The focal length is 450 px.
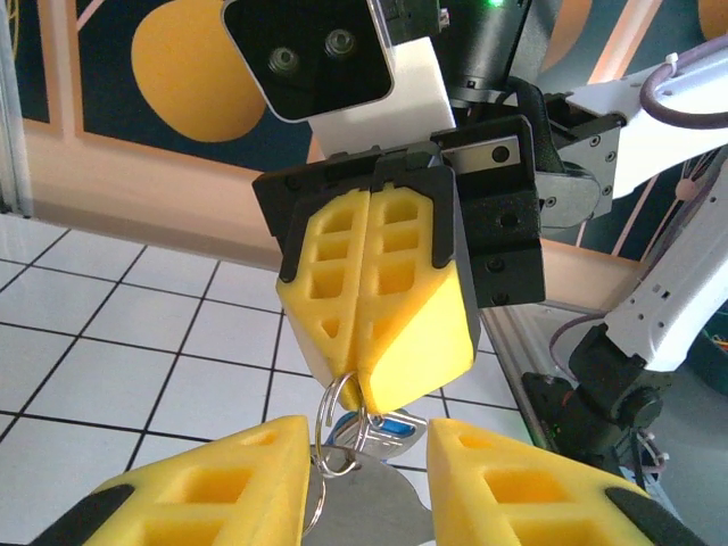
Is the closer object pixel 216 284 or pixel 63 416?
pixel 63 416

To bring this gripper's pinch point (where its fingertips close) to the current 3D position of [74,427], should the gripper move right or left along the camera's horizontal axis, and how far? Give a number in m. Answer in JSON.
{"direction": "left", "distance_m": 0.245}

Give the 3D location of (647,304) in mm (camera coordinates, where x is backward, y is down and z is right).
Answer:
(-424, 27, 272)

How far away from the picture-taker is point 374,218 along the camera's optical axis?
13.1 centimetres

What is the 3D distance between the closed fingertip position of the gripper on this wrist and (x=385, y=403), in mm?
14

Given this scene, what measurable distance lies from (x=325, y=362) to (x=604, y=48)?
2.201 ft

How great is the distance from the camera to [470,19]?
190 millimetres

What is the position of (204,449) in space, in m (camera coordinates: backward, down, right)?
(-0.075, 0.029, -0.027)

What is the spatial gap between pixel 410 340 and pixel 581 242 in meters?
0.740

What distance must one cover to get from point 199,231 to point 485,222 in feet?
2.027

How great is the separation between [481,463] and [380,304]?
49 mm

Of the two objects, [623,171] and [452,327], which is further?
[623,171]

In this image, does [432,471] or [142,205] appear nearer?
[432,471]

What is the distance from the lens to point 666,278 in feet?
1.352

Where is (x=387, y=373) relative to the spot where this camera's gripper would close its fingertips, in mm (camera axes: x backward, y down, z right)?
(-11, -11, 5)

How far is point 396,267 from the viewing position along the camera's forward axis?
118 millimetres

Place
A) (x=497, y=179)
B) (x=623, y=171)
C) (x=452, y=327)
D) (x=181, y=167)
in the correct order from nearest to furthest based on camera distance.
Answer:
(x=452, y=327) → (x=497, y=179) → (x=623, y=171) → (x=181, y=167)

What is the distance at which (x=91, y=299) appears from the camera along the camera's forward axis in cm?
50.6

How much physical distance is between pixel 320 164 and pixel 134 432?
0.339m

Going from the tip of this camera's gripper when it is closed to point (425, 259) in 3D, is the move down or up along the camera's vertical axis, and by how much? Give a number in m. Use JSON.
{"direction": "up", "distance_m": 0.038}

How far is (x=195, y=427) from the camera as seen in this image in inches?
16.08

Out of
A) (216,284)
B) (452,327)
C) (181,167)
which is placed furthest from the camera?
(181,167)

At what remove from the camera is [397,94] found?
6.00 inches

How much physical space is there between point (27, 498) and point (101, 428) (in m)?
0.070

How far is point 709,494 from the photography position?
51.6cm

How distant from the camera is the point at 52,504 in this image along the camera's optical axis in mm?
325

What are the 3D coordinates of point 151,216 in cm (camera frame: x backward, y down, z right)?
(-68.6, -9.0, -32.1)
